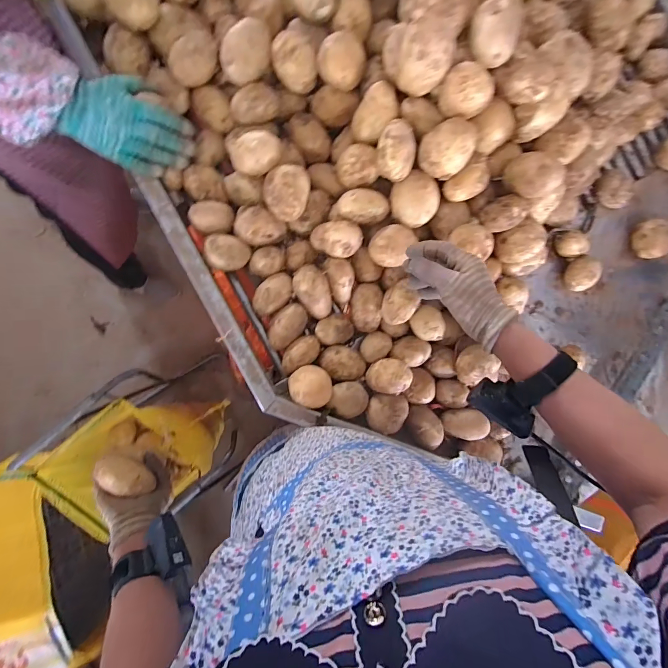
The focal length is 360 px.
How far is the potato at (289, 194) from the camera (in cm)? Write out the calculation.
Opposite edges: (286, 164), (286, 223)
Real size ≈ 8.6 cm
Apparent size = 223 - 164 = 59 px
Depth = focal length · real size / apparent size = 360 · 8.6 / 59 = 52.5 cm
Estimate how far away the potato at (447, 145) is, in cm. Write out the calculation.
Opposite edges: (447, 119), (447, 179)
Real size ≈ 8.1 cm
Apparent size = 179 - 119 = 60 px
Depth = focal length · real size / apparent size = 360 · 8.1 / 60 = 48.6 cm
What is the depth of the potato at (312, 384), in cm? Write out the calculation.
Opposite edges: (287, 387), (332, 387)
Real size ≈ 6.6 cm
Apparent size = 332 - 287 = 45 px
Depth = focal length · real size / apparent size = 360 · 6.6 / 45 = 52.8 cm
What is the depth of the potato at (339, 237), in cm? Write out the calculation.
Opposite edges: (309, 239), (363, 239)
Real size ≈ 8.0 cm
Apparent size = 363 - 309 = 54 px
Depth = focal length · real size / apparent size = 360 · 8.0 / 54 = 53.3 cm
